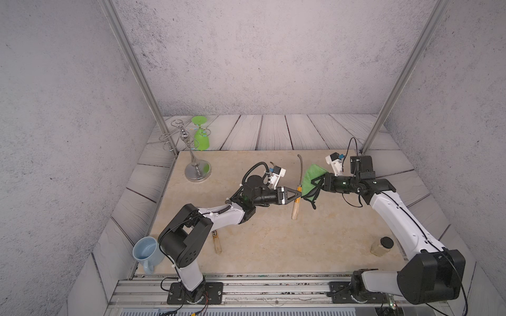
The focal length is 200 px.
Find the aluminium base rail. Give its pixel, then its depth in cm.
(297, 290), 75.9 cm
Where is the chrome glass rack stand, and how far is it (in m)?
(199, 171), 1.135 m
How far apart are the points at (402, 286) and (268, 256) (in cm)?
49.1
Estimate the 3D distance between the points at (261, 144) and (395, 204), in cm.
82.9
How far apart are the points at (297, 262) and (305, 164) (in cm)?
40.9
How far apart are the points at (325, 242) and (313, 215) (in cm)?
13.6
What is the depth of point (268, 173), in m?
0.763
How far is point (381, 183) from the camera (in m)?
0.576
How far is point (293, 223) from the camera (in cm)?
93.2
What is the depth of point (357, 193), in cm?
60.5
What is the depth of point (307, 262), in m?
0.823
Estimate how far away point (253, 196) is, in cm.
69.2
